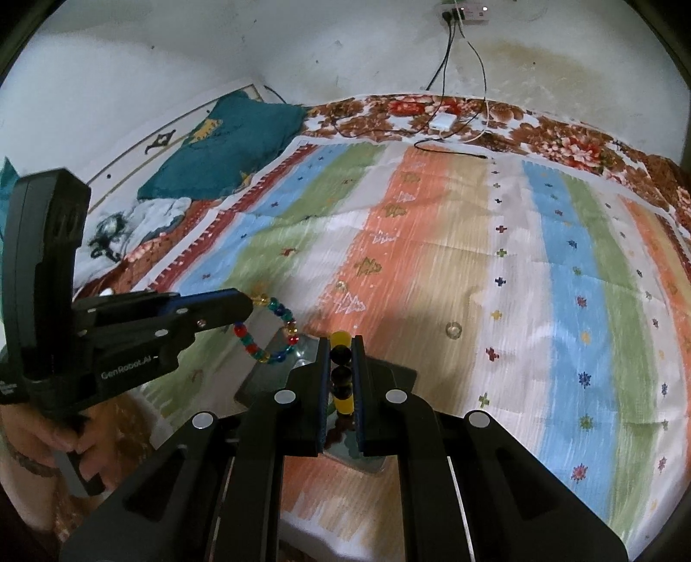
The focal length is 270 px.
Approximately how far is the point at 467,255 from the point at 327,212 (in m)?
0.263

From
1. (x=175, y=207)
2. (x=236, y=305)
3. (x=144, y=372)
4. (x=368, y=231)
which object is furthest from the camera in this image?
(x=175, y=207)

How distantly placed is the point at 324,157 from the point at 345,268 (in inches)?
17.98

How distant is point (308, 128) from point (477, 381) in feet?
3.129

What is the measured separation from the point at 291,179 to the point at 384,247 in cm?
36.6

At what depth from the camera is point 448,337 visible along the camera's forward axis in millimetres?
286

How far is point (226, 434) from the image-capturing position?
0.064m

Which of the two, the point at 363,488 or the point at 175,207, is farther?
the point at 175,207

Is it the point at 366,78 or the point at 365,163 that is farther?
the point at 366,78

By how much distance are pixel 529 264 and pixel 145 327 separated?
17.04 inches

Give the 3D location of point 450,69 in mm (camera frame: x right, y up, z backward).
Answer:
(391, 786, -681)

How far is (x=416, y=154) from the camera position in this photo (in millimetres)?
598

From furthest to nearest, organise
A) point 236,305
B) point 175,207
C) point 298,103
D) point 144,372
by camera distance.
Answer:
point 298,103, point 175,207, point 236,305, point 144,372

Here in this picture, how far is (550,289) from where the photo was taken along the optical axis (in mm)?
289

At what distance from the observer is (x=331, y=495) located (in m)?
0.186

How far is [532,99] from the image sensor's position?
0.606m

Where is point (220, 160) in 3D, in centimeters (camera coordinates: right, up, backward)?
(-35.5, 35.1, -64.5)

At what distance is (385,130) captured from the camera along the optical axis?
0.752 metres

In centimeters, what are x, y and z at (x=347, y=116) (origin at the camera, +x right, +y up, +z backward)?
(1.3, 61.9, -85.2)

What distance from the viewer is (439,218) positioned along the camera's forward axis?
0.428 metres

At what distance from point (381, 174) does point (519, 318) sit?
42.5cm

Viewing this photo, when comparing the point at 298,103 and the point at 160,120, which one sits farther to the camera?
the point at 298,103

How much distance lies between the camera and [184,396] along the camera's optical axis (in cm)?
26.8
